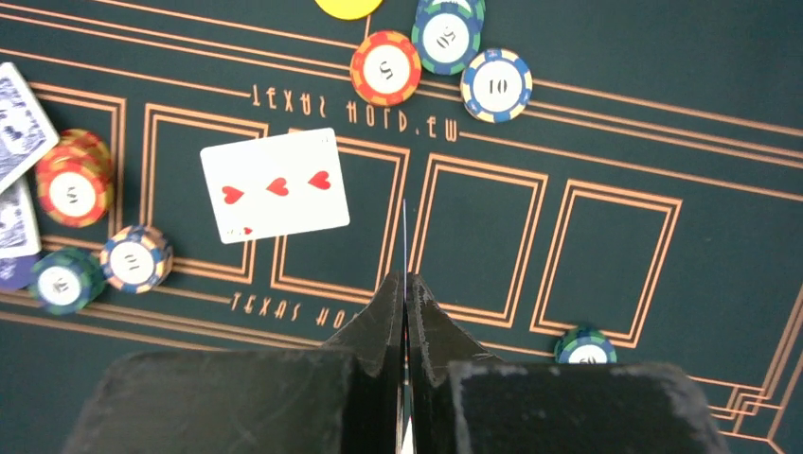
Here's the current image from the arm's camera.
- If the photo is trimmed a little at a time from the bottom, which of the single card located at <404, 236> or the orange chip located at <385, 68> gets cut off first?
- the single card
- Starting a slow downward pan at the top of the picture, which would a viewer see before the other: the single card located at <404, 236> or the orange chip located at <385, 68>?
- the orange chip
